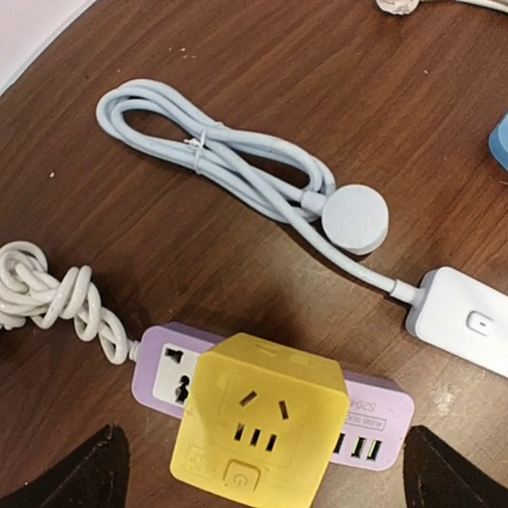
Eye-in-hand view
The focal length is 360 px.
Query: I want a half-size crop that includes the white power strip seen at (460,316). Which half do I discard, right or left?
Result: left
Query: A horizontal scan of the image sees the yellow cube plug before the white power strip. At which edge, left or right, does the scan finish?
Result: right
